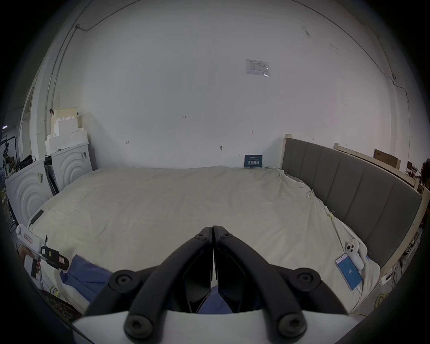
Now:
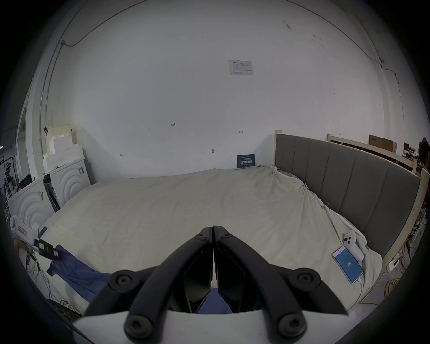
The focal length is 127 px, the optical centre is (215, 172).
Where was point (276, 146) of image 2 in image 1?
[285, 149]
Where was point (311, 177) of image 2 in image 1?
[319, 184]
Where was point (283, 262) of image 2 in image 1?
[289, 266]
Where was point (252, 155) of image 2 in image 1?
[260, 156]
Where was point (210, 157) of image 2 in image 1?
[217, 154]
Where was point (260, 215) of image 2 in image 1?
[268, 217]
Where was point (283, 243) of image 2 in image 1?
[290, 246]
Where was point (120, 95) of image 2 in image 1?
[131, 82]
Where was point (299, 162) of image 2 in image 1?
[308, 168]
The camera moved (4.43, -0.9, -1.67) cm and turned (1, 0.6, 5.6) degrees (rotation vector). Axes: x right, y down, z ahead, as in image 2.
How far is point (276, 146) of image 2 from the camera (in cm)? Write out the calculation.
Match in image 1: (285, 149)
Lens distortion: too large to triangulate
Estimated depth ≈ 104.4 cm
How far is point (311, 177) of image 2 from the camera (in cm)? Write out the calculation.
Match in image 1: (319, 184)
Lens distortion: too large to triangulate
Estimated depth ≈ 59.3 cm
